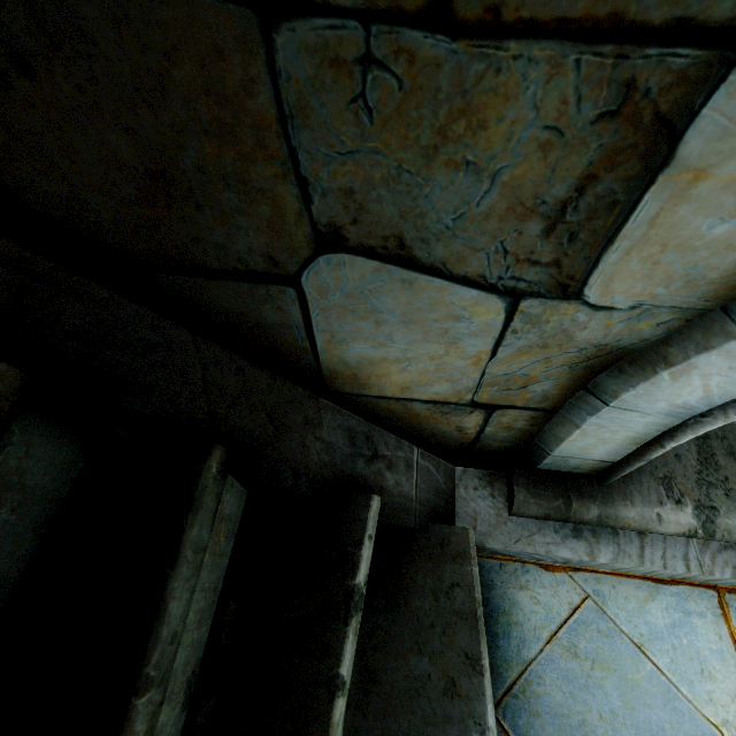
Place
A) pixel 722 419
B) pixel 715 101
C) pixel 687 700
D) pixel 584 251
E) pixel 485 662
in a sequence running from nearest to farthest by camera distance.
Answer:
1. pixel 715 101
2. pixel 584 251
3. pixel 722 419
4. pixel 485 662
5. pixel 687 700

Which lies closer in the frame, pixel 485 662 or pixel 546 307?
pixel 546 307

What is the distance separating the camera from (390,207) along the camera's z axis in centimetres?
62

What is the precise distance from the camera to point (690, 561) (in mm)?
1217

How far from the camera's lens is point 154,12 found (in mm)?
444

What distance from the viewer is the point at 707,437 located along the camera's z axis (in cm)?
142

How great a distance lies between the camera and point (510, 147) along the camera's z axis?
520 mm

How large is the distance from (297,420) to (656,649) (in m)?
1.40

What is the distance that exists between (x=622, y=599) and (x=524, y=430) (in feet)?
2.32

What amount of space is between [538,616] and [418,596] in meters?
0.50

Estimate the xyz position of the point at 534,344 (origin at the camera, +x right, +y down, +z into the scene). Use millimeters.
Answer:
(390, -55, 863)

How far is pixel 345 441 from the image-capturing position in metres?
1.09

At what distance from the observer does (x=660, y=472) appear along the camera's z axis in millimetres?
1347

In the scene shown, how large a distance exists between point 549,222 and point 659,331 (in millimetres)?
398

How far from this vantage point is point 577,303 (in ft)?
2.43

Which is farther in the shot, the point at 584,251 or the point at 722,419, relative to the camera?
the point at 722,419

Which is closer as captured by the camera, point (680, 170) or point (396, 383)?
point (680, 170)

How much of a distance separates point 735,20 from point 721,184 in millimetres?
207

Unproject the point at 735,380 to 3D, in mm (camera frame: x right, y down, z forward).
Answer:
(804, 26, 805)

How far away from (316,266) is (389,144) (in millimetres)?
277

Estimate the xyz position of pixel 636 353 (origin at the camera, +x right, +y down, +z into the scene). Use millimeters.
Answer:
(612, -33, 839)

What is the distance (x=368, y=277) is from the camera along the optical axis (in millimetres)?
754

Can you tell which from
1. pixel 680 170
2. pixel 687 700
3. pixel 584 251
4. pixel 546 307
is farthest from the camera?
pixel 687 700
